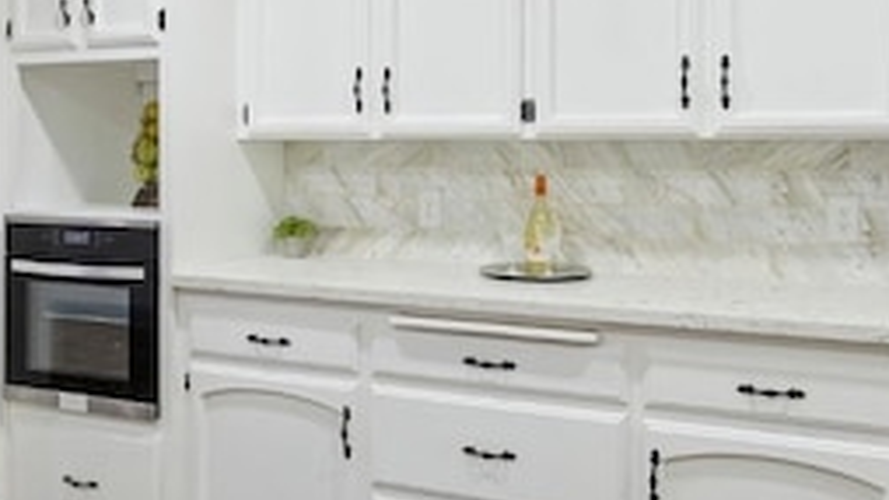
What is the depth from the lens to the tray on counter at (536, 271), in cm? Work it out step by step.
Opposite edges: (480, 271), (592, 275)
Actual size across the line of sight: about 32.9 cm
Apparent size = sqrt((592 - 480)^2 + (275 - 271)^2) = 112 px
Focal length: about 990 px
Distance from the camera = focal length * actual size / apparent size = 990 * 32.9 / 112 = 290.8 cm
